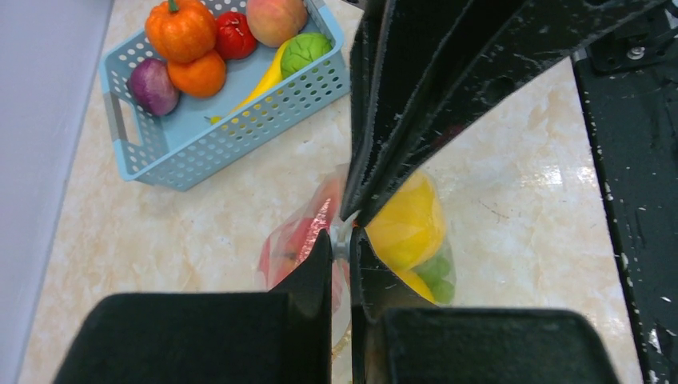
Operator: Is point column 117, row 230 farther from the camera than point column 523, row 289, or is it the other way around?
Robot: point column 117, row 230
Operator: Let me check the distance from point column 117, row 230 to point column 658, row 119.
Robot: about 646 mm
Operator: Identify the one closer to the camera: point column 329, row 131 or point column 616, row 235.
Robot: point column 616, row 235
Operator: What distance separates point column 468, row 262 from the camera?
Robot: about 340 mm
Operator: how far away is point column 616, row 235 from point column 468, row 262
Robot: about 132 mm
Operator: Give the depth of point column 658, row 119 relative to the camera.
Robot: about 324 mm
